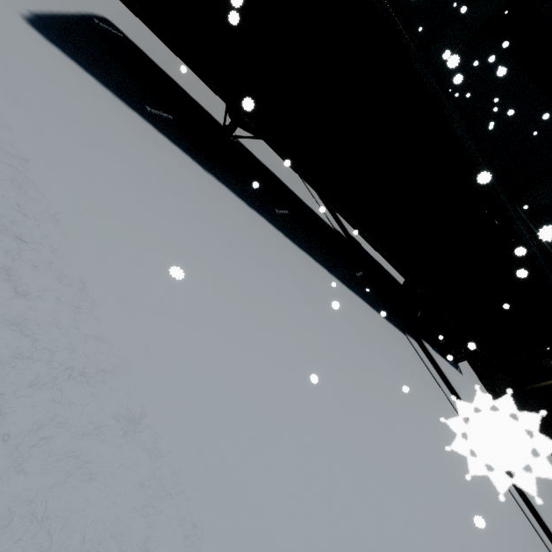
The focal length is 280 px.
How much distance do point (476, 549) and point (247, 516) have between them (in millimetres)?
5993

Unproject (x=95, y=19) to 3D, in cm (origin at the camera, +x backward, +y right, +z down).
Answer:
(-616, -398, -565)

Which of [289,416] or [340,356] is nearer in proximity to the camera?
[289,416]

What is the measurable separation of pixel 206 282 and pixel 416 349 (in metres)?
7.97

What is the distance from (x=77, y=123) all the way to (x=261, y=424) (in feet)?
16.9

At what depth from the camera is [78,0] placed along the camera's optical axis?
20.0 ft

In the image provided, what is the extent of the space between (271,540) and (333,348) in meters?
3.41

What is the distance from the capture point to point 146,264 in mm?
3790

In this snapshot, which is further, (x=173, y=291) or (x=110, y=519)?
(x=173, y=291)

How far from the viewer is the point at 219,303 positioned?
433 centimetres

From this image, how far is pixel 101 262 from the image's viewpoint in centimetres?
336

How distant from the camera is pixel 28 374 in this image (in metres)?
2.30

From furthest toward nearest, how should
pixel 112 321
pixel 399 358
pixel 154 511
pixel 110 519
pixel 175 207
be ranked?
pixel 399 358, pixel 175 207, pixel 112 321, pixel 154 511, pixel 110 519

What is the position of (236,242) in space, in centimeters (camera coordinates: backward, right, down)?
(-549, -77, -65)

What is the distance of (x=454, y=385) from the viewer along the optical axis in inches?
368

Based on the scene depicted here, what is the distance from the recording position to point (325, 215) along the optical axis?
1020cm

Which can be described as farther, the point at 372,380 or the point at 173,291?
the point at 372,380

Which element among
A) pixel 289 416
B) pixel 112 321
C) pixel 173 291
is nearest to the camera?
pixel 112 321

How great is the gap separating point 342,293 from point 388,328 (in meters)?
2.27

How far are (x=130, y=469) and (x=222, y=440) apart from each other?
41.3 inches

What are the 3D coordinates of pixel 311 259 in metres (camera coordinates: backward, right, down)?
(-7.48, 0.96, -0.45)

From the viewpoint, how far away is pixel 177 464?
2812 millimetres

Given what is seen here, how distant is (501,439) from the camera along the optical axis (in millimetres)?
360
